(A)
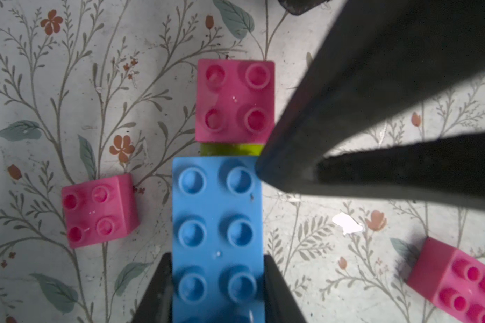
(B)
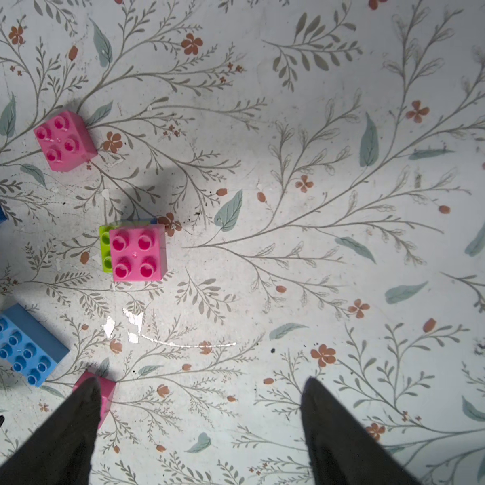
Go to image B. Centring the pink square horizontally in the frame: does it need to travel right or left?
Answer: right
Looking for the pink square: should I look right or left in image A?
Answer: right
